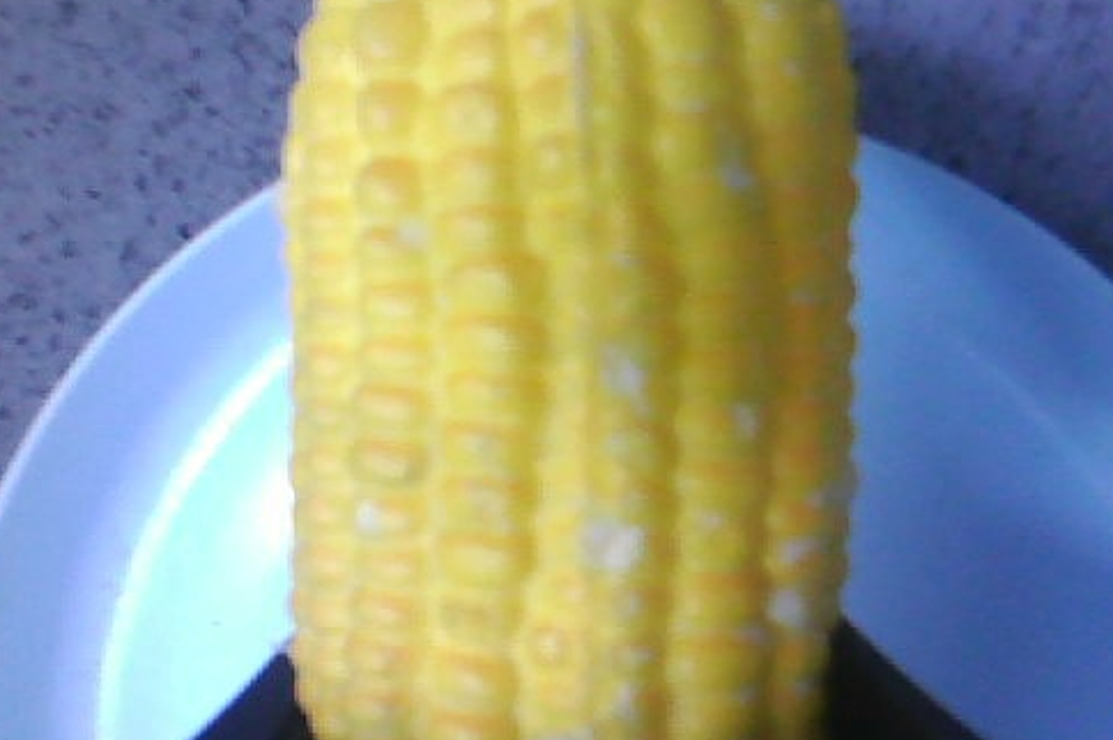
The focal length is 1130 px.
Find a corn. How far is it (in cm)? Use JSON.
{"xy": [569, 194], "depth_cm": 8.0}
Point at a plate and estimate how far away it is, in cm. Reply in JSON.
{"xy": [1075, 532], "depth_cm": 14.8}
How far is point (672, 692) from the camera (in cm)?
8.1
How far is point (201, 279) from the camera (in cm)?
16.5
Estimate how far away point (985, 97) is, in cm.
16.2
